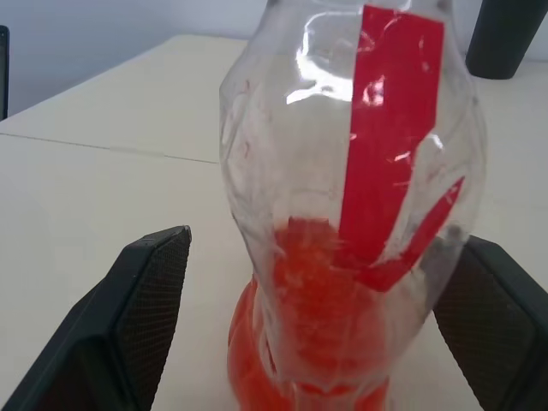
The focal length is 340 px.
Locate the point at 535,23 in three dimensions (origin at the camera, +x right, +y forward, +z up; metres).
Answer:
(0.309, 0.393, 0.217)

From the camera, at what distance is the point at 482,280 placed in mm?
72

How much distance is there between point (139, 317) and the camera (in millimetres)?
65

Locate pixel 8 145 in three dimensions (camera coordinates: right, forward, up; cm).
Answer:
(-24.2, 30.4, 5.7)

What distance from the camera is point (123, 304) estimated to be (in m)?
0.06

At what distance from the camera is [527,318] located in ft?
0.20

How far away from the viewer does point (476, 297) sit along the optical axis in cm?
7.3

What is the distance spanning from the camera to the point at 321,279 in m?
0.06

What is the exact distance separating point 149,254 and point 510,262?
79mm

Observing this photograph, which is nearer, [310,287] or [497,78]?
[310,287]

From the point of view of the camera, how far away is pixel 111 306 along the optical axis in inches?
2.38

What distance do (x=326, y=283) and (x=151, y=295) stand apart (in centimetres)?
3.6

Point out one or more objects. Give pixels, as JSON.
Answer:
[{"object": "little drink", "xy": [300, 343]}]

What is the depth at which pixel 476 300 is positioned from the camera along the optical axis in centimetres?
7.3

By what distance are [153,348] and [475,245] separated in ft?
0.25

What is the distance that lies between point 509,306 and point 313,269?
3.9cm
